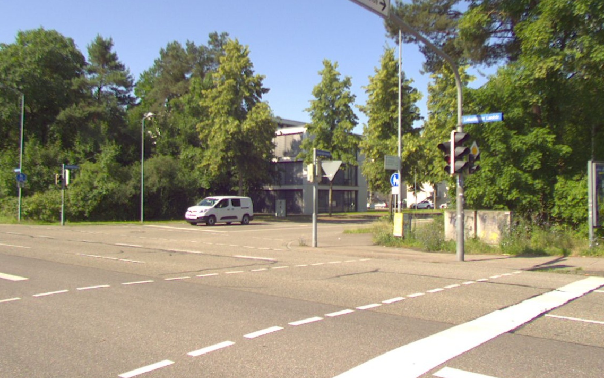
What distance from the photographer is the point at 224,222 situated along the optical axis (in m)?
32.6

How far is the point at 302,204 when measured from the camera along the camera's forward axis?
59144mm

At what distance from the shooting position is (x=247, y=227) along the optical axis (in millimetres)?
33867

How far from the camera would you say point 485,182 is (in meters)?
20.4

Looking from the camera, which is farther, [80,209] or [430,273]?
[80,209]

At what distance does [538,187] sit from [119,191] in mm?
28326

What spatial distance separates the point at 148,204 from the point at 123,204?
375 centimetres

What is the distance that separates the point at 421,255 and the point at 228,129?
22.0m

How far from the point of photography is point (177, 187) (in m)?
39.4

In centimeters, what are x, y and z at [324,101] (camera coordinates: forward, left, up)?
(4716, -198, 754)

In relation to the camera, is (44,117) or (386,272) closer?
(386,272)

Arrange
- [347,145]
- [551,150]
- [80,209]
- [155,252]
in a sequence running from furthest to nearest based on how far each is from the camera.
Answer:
[347,145] > [80,209] > [551,150] > [155,252]

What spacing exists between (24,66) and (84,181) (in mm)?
12095

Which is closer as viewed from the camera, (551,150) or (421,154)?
(551,150)

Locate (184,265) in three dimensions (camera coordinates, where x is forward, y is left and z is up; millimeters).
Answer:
(12084, 2694, -1686)

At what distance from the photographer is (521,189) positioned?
18644mm

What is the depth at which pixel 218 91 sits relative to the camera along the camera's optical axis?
37.2m

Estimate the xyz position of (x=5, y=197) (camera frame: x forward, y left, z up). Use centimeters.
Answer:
(3831, 2185, -61)

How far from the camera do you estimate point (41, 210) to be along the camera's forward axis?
3480 centimetres

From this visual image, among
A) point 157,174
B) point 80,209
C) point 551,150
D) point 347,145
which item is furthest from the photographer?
point 347,145

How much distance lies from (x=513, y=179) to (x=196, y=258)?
11050 mm

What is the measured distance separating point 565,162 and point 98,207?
29.6m

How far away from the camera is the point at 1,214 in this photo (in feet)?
125
